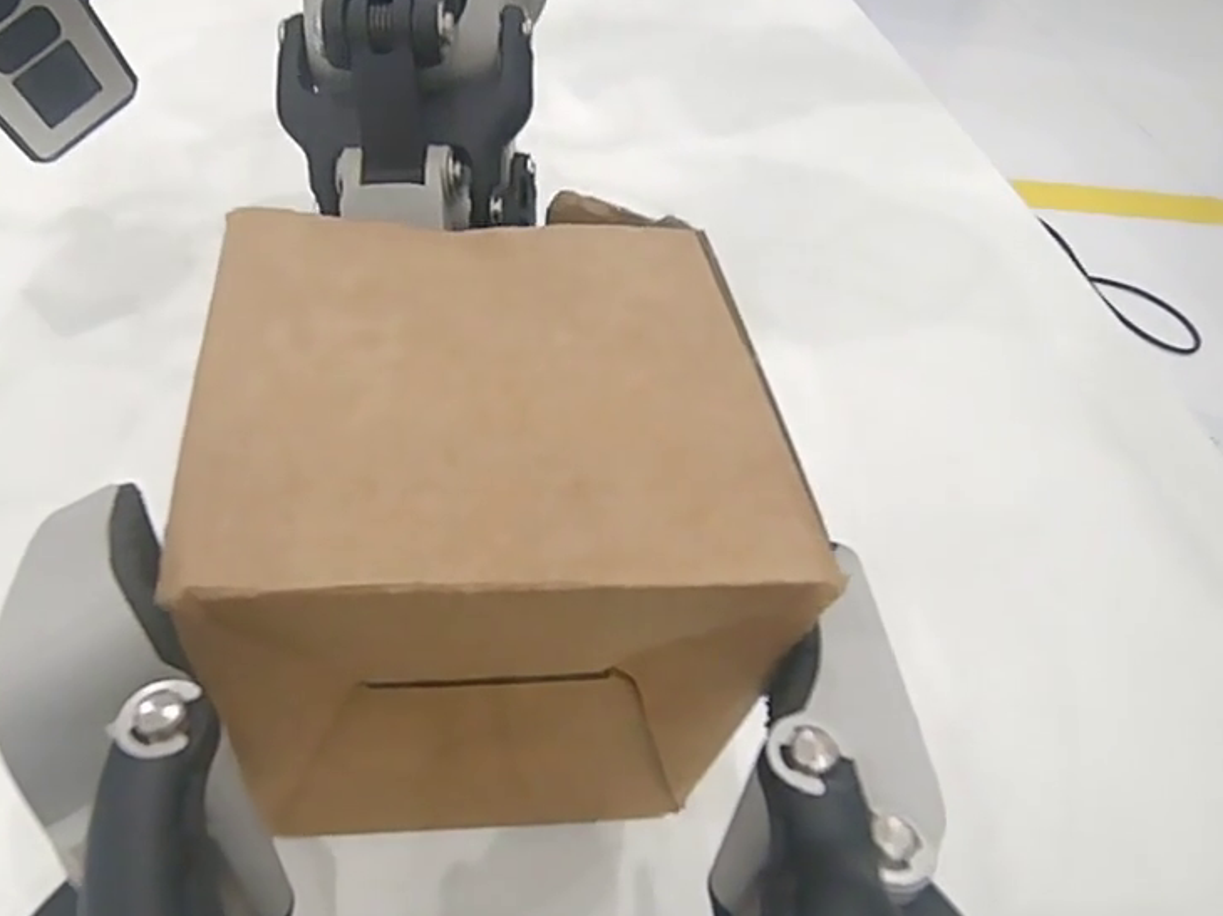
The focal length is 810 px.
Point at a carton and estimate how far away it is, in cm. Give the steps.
Pixel: (478, 436)
Edge pixels: (167, 518), (830, 545)
Apparent size = √((830 - 167)² + (545 - 518)²) = 664 px
Actual size ≈ 7.9 cm
Distance = focal length · actual size / apparent size = 810 · 7.9 / 664 = 9.6 cm
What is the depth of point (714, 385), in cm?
11.3
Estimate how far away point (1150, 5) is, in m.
2.232
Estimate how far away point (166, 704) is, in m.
0.083
